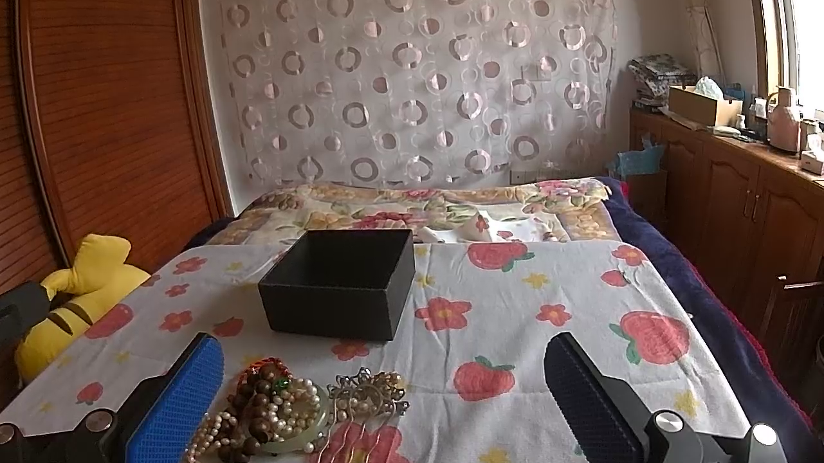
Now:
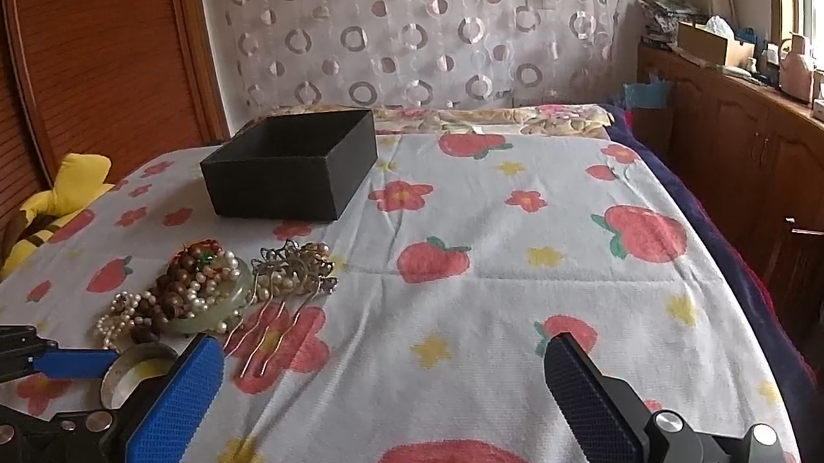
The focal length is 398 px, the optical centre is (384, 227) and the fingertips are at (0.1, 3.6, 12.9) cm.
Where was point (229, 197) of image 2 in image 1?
[286, 316]
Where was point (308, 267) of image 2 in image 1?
[382, 393]
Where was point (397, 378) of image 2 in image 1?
out of view
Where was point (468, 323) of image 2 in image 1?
[521, 434]
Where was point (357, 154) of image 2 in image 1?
[404, 276]
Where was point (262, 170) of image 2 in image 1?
[321, 296]
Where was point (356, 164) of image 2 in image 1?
[403, 287]
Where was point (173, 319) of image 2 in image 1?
[265, 443]
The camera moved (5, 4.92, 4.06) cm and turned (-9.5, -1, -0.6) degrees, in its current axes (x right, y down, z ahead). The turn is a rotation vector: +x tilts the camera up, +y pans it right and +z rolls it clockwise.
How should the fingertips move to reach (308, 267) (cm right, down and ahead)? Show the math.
In image 1: (382, 393)
Lens distortion: small
Corrected for the turn = (382, 393) rotated by (9.5, 1, 0.6) degrees = (388, 320)
Shift in x = 388 − 308 = 80 px
Pixels from centre = 388 − 384 = 4 px
Depth = (focal length × move right − pixels from centre × move ahead) ÷ shift = (398 × 5 − 4 × 4.06) ÷ 80 = (1990 − 16.24) ÷ 80 = 1973.76 ÷ 80 = 24.7 cm
Right of the camera = (x − centre x) × depth ÷ focal length = (308 − 384) × 24.7 ÷ 398 = -4.7 cm
Down from the camera = (y − centre y) × depth ÷ focal length = (267 − 227) × 24.7 ÷ 398 = 2.5 cm
Offset = (right, down, depth) − fingertips = (-4.7, 2.5, 24.7) − (0.1, 3.6, 12.9) = (-4.8, -1.1, 11.8) cm
Is that point where the fingertips would close? no
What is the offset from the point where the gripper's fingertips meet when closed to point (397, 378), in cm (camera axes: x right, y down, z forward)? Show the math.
In image 1: out of view, so can't triangulate
Depth by eye ≈ 18.6 cm
Right of the camera ≈ 0.6 cm
Down from the camera ≈ 7.5 cm
Offset = (right, down, depth) − fingertips = (0.6, 7.5, 18.6) − (0.1, 3.6, 12.9) = (0.5, 3.9, 5.7) cm
Is that point where the fingertips would close? no
